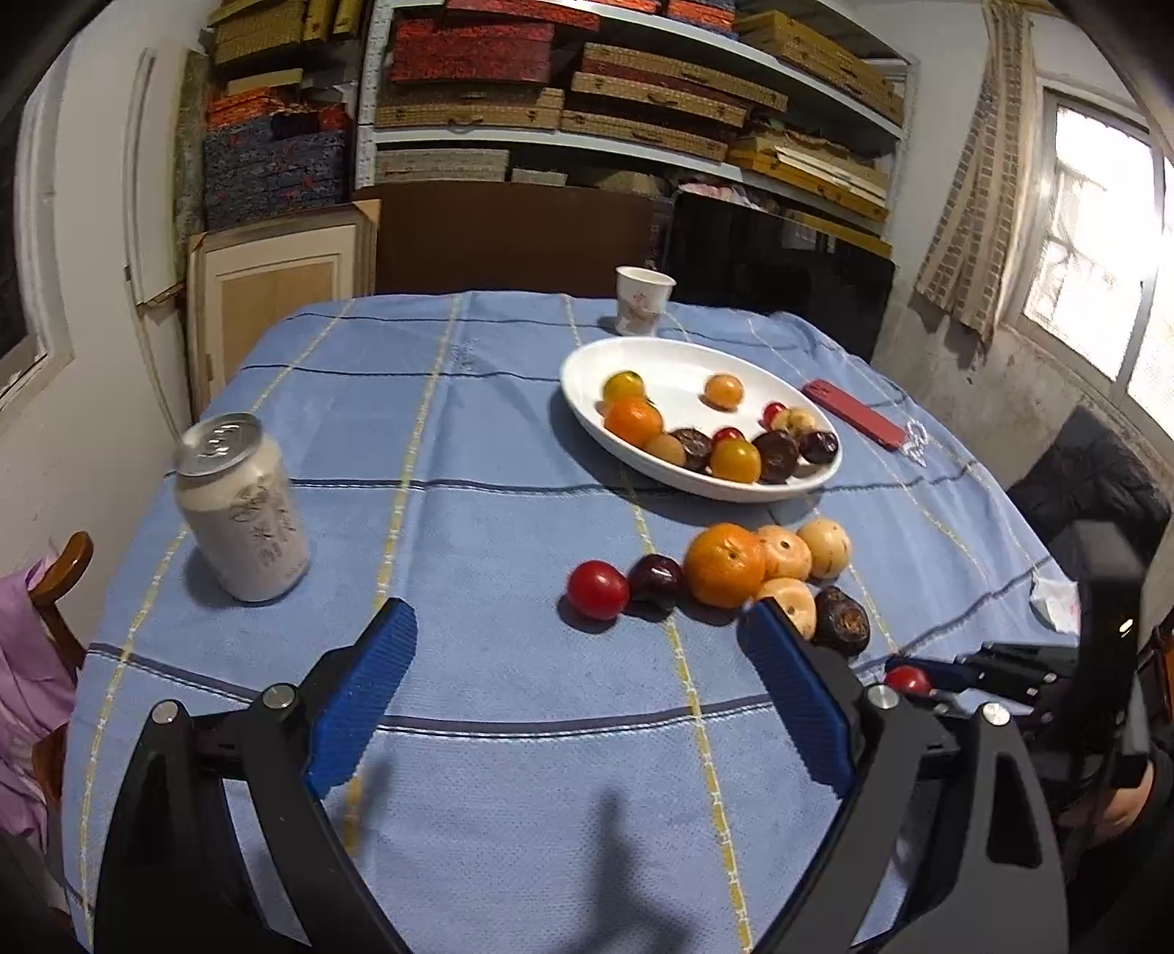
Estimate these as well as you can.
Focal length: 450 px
Prompt: How far apart are the paper cup at (642, 289) and the red tomato at (596, 588) in real space, point to point? In centimeters, please. Digits only.
Response: 41.2

Prompt: What's the depth of the red tomato at (596, 588) in this frame? In centimeters, please. Digits only.
Response: 22.1

Prompt: How far should the jaws open to grab the red tomato at (596, 588)? In centimeters, please. Digits only.
Response: 3.2

